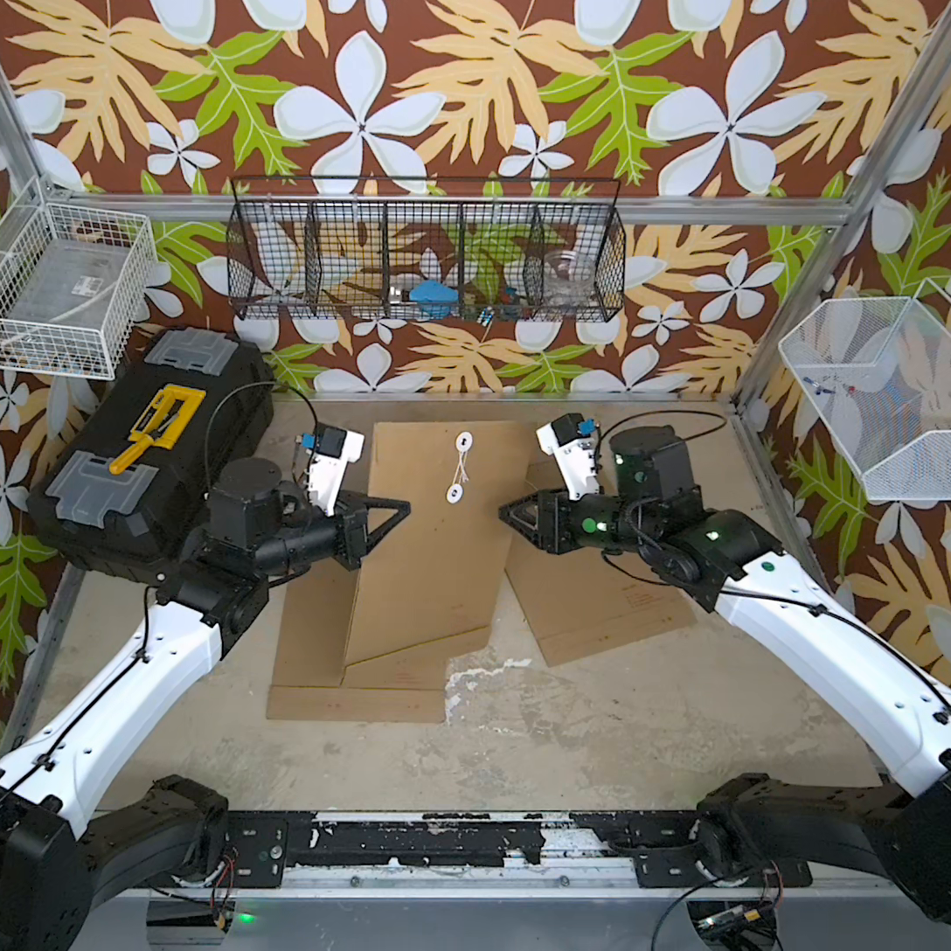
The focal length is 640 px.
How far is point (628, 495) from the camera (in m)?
0.612
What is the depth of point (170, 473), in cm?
89.1
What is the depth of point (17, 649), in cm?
90.9
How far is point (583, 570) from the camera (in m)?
1.011
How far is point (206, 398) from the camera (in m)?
0.987
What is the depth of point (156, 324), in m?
1.136
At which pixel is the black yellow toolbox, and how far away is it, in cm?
(112, 502), 85.7 cm
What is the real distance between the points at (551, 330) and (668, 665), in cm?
58.8
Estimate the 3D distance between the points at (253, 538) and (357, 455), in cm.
14.1
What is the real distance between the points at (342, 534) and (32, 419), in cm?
58.7
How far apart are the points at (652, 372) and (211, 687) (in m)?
0.954
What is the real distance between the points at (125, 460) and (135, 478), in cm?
3.0
